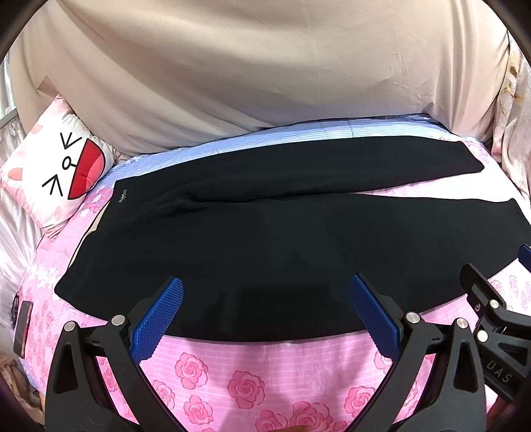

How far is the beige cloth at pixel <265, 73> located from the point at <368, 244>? ~13.1 inches.
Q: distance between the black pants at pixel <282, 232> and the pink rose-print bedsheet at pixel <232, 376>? ~6.2 inches.
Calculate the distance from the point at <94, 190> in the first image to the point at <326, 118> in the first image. ~27.1 inches.
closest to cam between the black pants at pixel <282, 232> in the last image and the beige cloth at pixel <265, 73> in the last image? The black pants.
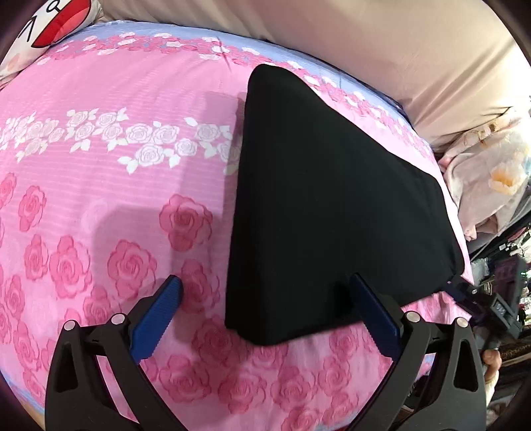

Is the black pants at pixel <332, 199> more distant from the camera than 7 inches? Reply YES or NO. NO.
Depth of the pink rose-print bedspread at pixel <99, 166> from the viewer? ~4.6 inches.
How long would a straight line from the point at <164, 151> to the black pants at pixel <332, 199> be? ~5.3 inches.
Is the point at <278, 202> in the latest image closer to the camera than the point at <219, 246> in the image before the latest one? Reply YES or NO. YES.
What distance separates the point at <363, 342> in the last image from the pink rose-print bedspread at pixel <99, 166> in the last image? ~10.1 inches.
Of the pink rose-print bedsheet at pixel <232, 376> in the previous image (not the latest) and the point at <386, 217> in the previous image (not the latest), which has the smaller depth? The pink rose-print bedsheet at pixel <232, 376> in the previous image (not the latest).
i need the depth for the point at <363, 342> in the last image ~5.3 inches.
